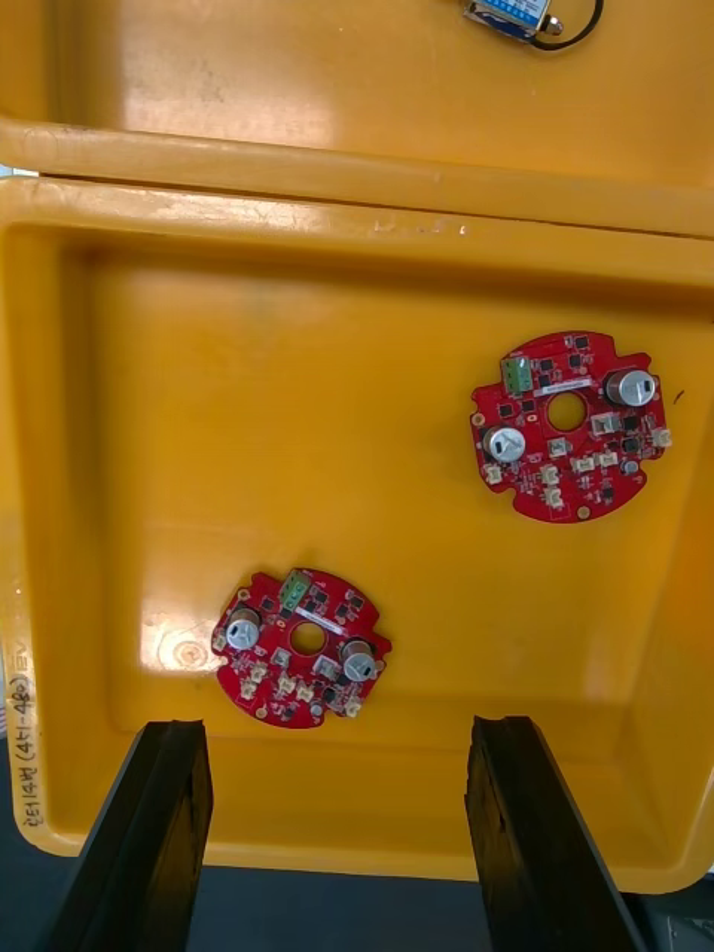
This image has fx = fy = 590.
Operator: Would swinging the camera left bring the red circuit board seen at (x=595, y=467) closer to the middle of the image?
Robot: No
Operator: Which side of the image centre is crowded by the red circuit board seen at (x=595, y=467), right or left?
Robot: Right
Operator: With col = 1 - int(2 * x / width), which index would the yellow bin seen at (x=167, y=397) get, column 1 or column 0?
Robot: Column 1
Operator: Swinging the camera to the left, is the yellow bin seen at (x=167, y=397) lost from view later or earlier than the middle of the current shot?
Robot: Later
